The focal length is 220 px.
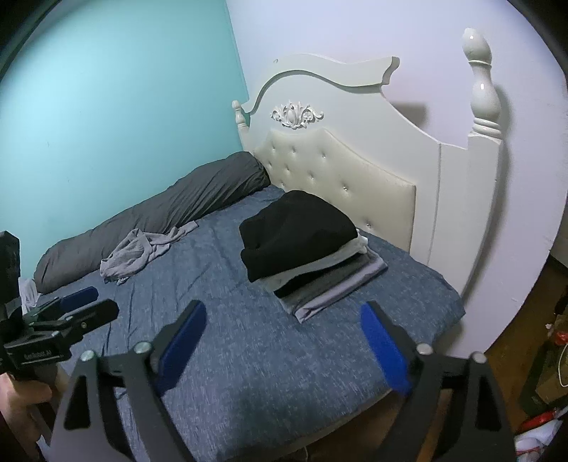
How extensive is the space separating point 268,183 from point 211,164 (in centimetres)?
36.5

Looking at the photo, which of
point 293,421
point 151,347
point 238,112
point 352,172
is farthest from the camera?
point 238,112

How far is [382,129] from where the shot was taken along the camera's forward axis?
0.428m

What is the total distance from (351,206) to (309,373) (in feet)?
1.640

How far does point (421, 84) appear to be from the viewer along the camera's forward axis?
0.332 m

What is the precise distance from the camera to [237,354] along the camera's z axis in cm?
45.5

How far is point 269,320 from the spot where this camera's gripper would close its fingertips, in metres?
0.415

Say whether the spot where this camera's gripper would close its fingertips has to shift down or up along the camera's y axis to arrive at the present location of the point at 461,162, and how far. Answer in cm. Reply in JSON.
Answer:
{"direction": "up", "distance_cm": 19.5}

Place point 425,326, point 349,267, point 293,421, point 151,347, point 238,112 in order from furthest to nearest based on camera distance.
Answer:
point 238,112
point 349,267
point 425,326
point 293,421
point 151,347

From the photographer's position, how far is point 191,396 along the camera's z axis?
1.230ft

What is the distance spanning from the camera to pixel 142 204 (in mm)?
1104

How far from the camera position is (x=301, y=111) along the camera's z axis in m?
0.658

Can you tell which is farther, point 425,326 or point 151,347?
point 425,326

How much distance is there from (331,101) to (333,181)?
0.857ft

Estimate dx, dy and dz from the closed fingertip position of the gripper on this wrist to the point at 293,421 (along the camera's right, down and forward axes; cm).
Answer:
(0.9, 27.3, 17.4)

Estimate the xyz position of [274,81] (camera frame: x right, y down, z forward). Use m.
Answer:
(-0.054, -0.660, 0.695)

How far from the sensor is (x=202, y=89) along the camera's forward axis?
103.7 centimetres

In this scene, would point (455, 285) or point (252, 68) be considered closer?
point (455, 285)

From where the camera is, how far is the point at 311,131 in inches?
26.36

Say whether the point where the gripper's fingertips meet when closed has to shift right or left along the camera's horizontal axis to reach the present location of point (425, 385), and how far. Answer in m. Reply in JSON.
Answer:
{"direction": "right", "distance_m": 0.047}

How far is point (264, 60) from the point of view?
2.674 feet

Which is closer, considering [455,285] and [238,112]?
[455,285]

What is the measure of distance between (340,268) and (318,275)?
0.054m

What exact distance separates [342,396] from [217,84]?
1.582m

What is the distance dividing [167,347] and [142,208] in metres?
1.304

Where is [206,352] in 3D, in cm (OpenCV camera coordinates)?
(-20.2, 26.0, 47.6)

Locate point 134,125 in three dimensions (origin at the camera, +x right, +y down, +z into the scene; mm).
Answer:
(-935, -738, 947)
